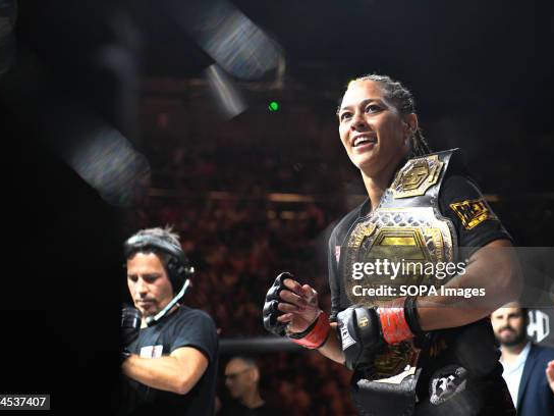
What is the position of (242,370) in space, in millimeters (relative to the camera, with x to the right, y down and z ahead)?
(-141, 669, 2728)

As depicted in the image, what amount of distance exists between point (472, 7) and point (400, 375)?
1672 mm

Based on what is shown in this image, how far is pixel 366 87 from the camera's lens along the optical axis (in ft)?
6.87

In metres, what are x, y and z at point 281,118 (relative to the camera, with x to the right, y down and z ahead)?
(0.02, -0.39, 2.91)

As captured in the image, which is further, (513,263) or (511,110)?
(511,110)

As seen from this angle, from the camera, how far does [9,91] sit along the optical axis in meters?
2.50

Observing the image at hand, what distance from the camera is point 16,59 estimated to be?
99.2 inches

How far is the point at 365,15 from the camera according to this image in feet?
9.27

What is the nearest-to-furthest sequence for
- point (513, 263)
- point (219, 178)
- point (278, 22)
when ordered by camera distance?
point (513, 263) < point (278, 22) < point (219, 178)

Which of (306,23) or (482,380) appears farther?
(306,23)

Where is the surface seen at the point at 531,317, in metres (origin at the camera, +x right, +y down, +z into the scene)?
(0.97, 0.42, 2.52)

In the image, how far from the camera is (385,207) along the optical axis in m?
2.00

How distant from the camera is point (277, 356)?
2.82 metres

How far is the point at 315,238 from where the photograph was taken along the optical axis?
268 cm

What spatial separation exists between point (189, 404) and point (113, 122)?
1.13 metres

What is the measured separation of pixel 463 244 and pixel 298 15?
4.73 ft

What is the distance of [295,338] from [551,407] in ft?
3.75

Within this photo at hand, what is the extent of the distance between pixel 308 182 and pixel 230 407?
40.8 inches

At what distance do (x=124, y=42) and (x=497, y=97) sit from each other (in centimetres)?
155

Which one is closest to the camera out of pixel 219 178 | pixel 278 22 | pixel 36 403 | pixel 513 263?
pixel 513 263

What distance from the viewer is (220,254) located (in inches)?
129

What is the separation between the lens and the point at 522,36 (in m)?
2.74
